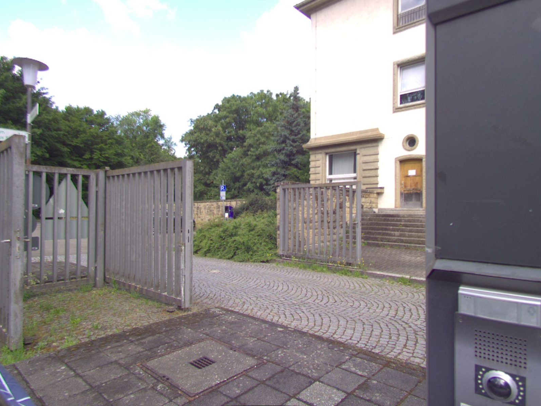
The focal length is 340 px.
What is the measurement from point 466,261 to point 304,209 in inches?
189

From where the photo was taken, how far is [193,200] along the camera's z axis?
191 inches

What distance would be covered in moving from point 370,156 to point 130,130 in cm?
6482

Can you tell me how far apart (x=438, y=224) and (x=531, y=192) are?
3.56 metres

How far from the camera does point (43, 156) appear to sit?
40.7 m

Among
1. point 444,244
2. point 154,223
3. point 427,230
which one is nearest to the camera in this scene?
point 154,223

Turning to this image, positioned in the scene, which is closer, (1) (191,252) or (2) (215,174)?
(1) (191,252)

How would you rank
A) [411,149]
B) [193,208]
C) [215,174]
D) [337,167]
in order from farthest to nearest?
[215,174], [337,167], [411,149], [193,208]

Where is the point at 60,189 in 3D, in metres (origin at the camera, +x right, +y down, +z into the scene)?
(-3.75, -0.22, 5.95)

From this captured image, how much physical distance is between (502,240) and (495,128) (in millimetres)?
4841

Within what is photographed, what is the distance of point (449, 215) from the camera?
12.1 m

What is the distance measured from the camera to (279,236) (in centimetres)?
1088

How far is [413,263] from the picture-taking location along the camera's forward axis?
30.6 ft

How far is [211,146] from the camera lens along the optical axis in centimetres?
5206

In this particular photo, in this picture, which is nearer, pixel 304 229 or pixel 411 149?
pixel 304 229

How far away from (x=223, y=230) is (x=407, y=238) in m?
6.47

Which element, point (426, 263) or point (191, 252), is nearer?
point (426, 263)

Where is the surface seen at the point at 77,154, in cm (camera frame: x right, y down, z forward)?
(-2977, -729, 5133)

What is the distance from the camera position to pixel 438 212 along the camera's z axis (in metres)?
13.5

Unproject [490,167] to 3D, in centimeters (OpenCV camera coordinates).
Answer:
(833, -132, 1300)

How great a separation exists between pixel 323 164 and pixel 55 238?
539 inches

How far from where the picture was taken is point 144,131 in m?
70.2

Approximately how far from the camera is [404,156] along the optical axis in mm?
14908
